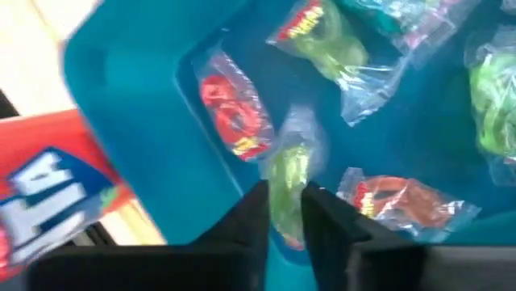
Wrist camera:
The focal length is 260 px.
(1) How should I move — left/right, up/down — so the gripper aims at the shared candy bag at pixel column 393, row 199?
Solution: right 2.3 in, then down 0.7 in
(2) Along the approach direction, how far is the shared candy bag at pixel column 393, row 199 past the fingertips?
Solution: 0.9 in
